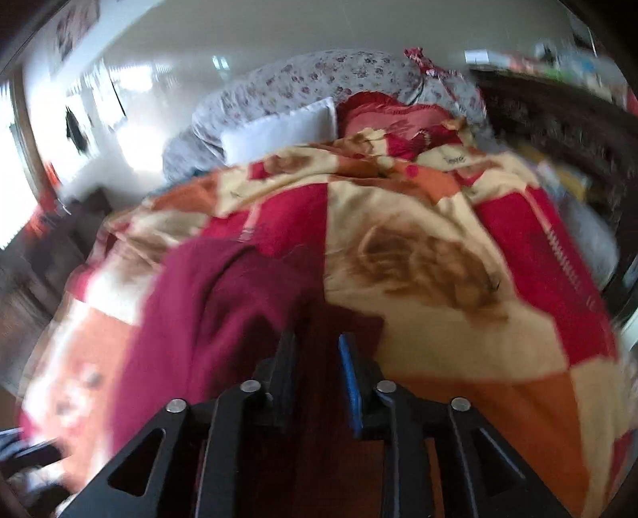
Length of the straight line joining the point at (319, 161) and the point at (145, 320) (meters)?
They're about 0.386 meters apart.

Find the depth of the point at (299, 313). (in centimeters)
About 14.3 centimeters.

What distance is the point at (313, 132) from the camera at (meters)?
0.669 meters.

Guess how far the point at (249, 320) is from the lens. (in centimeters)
It's roughly 13.2 centimeters from the lens.

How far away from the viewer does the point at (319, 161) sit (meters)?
The camera is 0.435 meters from the point at (319, 161).

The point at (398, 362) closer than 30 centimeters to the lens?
Yep.

